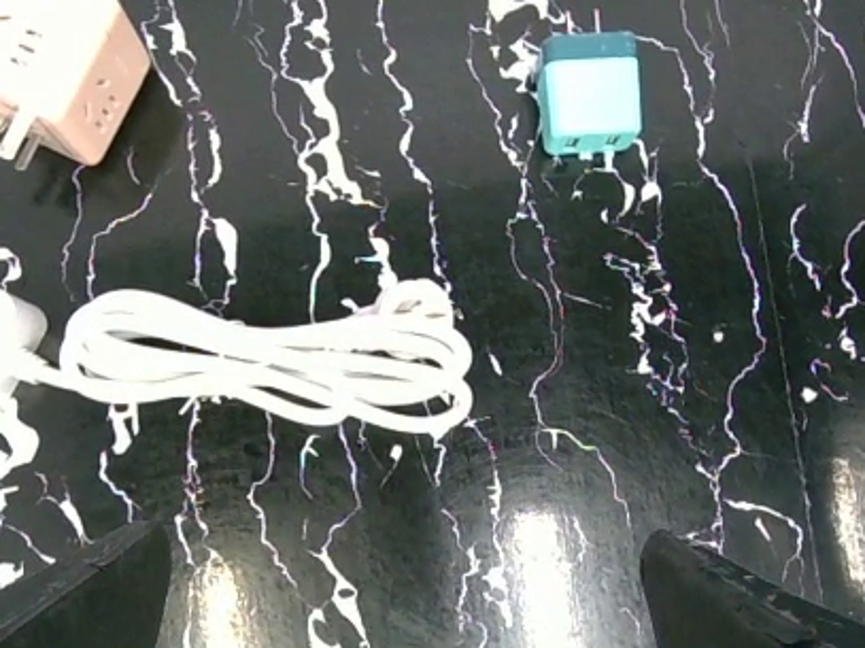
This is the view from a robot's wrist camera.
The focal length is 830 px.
Q: Tapping the pale pink adapter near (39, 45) on its left edge sends it which way, toward the centre or away from the centre of the image?
A: Toward the centre
Q: Say someone nudges the pale pink adapter straight toward the middle of the picture. Would it slide left or right?
A: Right
